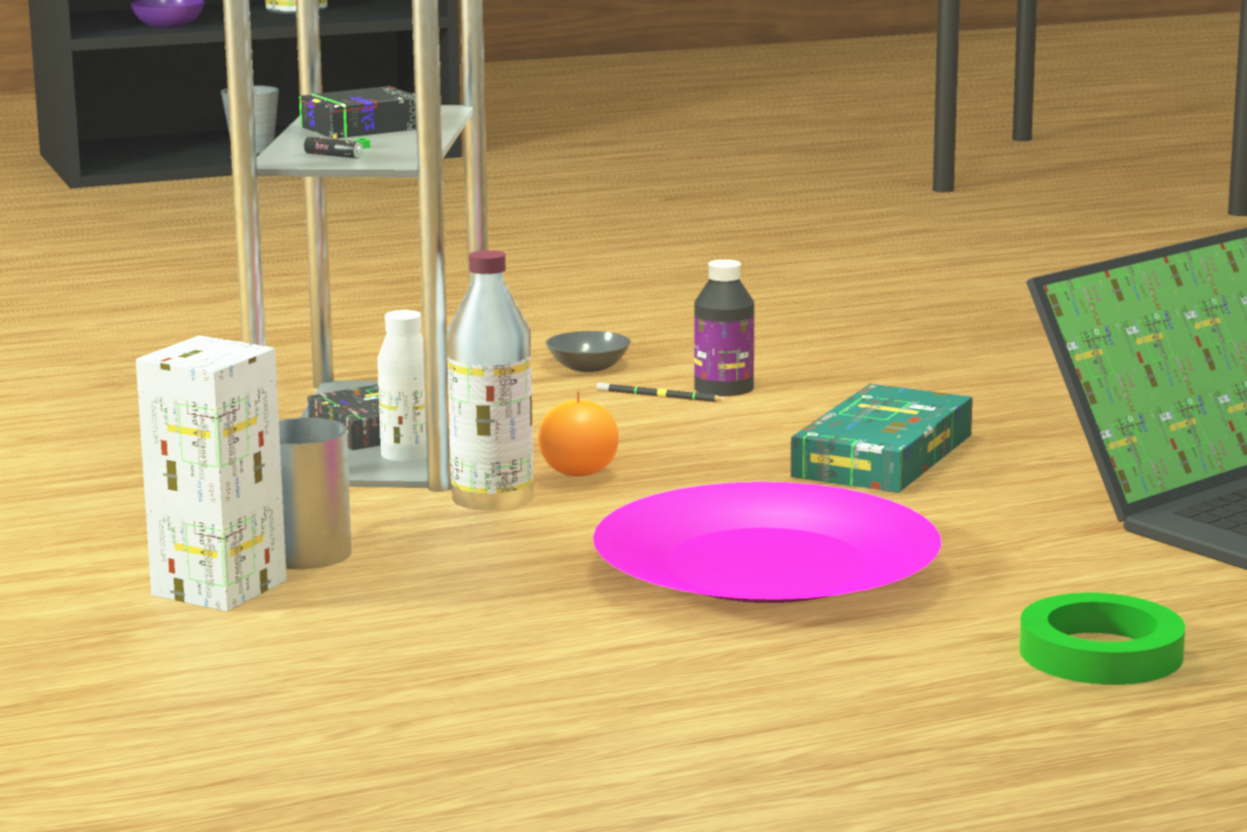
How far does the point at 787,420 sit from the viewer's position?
232.0 cm

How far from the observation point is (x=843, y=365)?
249.4 centimetres

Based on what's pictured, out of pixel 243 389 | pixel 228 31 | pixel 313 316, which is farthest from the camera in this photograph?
pixel 313 316

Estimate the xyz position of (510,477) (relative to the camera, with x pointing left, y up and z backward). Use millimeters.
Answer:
(92, -51, -2080)

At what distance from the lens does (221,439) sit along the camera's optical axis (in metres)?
1.835

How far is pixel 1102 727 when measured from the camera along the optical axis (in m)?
1.659

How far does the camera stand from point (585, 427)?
213.5cm

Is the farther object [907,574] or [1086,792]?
[907,574]

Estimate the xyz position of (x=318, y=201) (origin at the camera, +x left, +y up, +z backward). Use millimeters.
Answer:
(286, 201, -2376)

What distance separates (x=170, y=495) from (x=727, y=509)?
454mm

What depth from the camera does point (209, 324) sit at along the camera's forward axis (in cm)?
266.3

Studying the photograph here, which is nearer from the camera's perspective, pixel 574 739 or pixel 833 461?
pixel 574 739

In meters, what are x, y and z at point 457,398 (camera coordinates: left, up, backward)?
(0.135, 0.014, -2.068)

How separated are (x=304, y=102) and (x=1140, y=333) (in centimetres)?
74.9

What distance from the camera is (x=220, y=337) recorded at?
8.574 ft

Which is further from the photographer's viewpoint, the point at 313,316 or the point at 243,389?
the point at 313,316

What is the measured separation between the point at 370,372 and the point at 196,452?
2.121ft

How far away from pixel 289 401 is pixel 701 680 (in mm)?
771

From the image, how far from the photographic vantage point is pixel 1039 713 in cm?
168.1

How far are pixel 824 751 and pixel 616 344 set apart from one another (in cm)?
94.1

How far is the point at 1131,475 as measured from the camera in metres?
2.038

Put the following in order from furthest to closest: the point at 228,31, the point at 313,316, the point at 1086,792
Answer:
1. the point at 313,316
2. the point at 228,31
3. the point at 1086,792

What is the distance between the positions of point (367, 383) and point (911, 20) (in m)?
2.398
